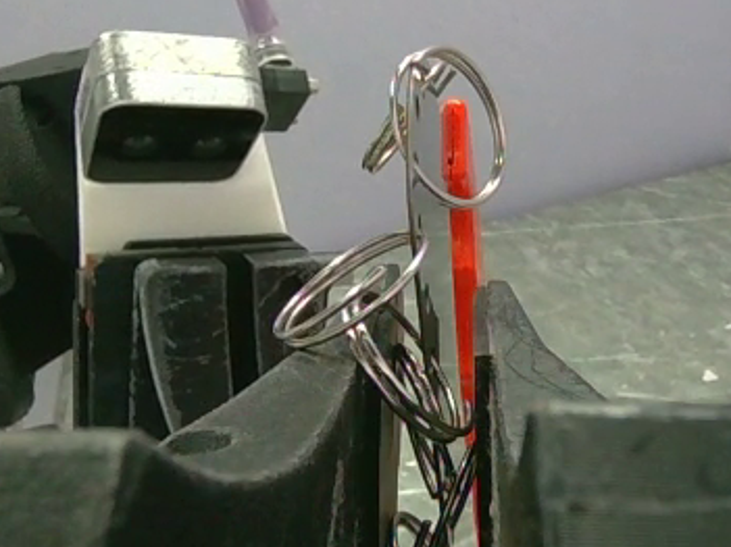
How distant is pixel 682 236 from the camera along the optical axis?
0.76m

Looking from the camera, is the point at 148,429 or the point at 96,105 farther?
the point at 148,429

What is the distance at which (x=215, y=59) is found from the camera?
0.715 feet

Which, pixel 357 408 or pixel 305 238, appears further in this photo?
pixel 305 238

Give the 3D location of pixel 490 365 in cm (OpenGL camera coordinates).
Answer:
(1.5, -1.1, -9.9)

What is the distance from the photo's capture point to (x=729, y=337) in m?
0.60

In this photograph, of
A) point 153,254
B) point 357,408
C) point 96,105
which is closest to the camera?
point 357,408

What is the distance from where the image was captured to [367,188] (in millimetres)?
828

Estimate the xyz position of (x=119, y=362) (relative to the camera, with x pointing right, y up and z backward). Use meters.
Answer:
(-0.065, -0.023, -0.233)

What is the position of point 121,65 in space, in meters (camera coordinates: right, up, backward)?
(-0.059, 0.051, -0.206)

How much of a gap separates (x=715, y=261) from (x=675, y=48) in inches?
10.80

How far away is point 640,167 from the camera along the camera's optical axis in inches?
35.41

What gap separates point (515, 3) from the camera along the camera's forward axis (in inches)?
30.73

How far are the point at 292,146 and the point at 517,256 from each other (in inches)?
9.41

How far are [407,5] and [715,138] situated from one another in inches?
16.18

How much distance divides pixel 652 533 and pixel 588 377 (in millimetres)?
587

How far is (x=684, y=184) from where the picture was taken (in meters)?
0.86

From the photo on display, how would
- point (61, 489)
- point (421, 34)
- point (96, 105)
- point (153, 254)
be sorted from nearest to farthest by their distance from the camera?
1. point (61, 489)
2. point (96, 105)
3. point (153, 254)
4. point (421, 34)

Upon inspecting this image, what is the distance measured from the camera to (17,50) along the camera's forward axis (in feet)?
2.35

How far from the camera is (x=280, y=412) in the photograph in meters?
0.09

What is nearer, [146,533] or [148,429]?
[146,533]
